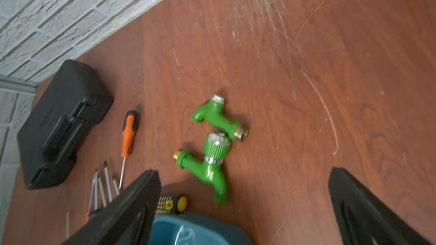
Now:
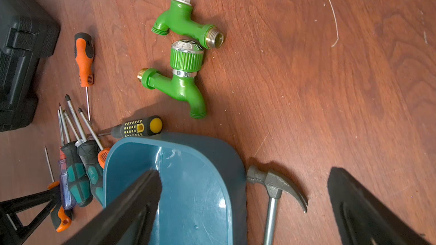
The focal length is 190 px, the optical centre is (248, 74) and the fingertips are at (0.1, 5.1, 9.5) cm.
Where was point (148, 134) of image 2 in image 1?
[175, 213]
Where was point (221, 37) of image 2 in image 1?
[245, 132]
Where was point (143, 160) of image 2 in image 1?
[164, 238]
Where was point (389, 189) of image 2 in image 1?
out of view
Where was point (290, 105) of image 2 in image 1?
[300, 201]
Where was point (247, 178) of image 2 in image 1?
out of view
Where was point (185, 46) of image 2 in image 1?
[218, 138]
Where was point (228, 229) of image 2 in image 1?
out of view
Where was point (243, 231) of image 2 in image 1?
out of view
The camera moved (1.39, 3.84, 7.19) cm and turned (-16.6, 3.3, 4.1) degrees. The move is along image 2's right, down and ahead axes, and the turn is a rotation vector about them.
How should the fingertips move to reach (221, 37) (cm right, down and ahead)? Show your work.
Match in image 1: (245, 132)
Lens distortion: small, but non-square pixels can throw off triangulation
Depth by eye ≈ 22.1 cm
Right of the camera ≈ -3.1 cm
Down from the camera ≈ -4.1 cm
Offset = (right, down, depth) − fingertips = (-3.1, -4.1, 22.1) − (0.1, 5.1, 9.5) = (-3.2, -9.2, 12.6) cm
Between the fingers? no
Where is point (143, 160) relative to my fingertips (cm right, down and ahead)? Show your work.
Match in image 1: (164, 238)
Lens distortion: small
With the camera's turn undone = (164, 238) rotated by (16.6, -3.3, -4.1) degrees = (175, 167)
Parallax in x = 175 − 143 = 32 px
Pixels from centre = 175 − 248 = -73 px
Depth = (focal length × move right − pixels from centre × move ahead) / parallax = (190 × 1.39 − (-73) × 7.19) / 32 = (264.1 − (-524.87)) / 32 = 788.97 / 32 = 24.7 cm
Right of the camera ≈ -13.7 cm
Down from the camera ≈ 10.5 cm
Offset = (right, down, depth) − fingertips = (-13.7, 10.5, 24.7) − (0.1, 5.1, 9.5) = (-13.8, 5.4, 15.2) cm
Between the fingers? no
